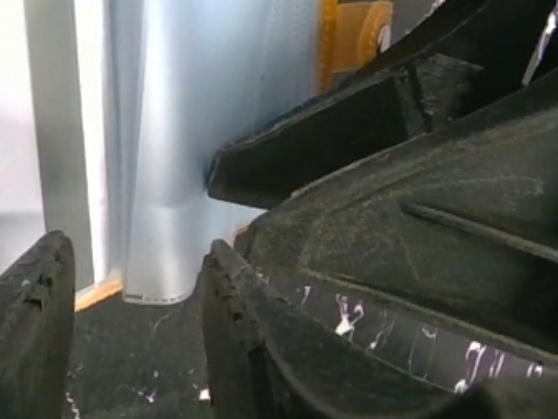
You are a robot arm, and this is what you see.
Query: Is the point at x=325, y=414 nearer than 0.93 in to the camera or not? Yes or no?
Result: No.
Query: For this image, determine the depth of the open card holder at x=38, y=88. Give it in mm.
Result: 146 mm.
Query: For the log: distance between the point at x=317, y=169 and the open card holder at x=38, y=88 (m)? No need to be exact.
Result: 0.08 m.
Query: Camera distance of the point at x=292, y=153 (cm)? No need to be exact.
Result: 19 cm.
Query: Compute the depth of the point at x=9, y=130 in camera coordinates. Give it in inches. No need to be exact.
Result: 6 in.
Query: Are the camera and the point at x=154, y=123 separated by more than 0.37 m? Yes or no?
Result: No.
